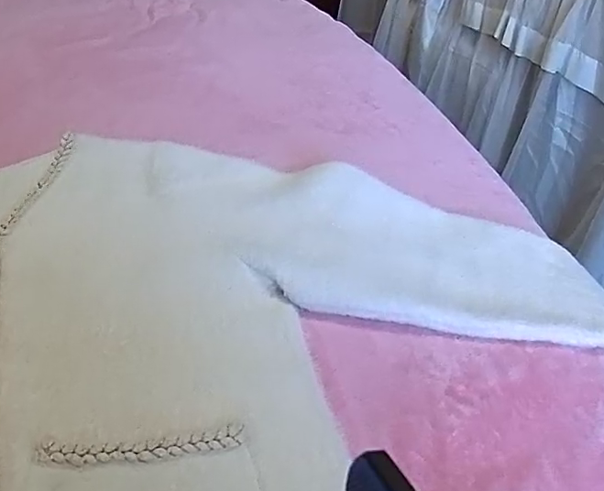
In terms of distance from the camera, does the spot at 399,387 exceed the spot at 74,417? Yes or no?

Yes

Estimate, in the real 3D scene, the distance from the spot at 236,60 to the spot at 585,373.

Around 68.6 cm

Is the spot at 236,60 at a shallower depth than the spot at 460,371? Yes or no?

No

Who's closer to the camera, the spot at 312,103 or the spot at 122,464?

The spot at 122,464

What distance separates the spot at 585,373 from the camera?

Around 44.8 cm

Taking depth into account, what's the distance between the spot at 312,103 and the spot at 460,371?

Around 44.9 cm

